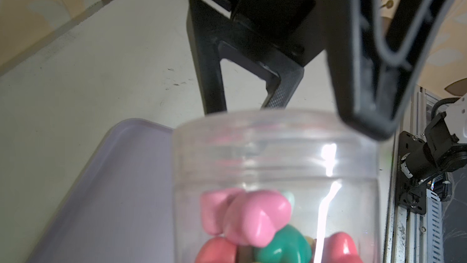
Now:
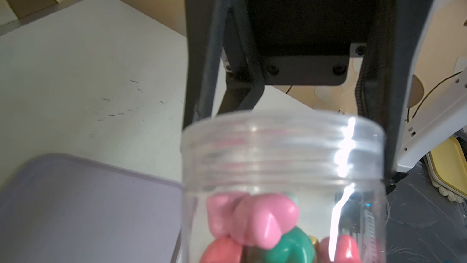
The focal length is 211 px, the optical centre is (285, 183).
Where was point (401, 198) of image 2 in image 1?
out of view
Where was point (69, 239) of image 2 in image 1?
[148, 193]
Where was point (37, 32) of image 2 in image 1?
[115, 10]
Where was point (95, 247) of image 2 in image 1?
[167, 201]
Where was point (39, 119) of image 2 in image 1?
[121, 88]
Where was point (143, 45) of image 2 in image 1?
hidden
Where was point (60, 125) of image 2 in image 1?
[137, 93]
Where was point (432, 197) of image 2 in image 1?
out of view
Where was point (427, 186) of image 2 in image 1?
out of view
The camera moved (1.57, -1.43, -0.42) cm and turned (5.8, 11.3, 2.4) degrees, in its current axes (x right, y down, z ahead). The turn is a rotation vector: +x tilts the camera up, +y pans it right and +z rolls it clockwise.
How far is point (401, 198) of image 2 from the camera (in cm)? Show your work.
Match in image 1: out of view, so can't triangulate
Depth ≈ 61.9 cm
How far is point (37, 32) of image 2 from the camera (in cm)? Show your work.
Match in image 1: (115, 10)
Lens distortion: small, but non-square pixels can throw off triangulation
Depth ≈ 39.9 cm
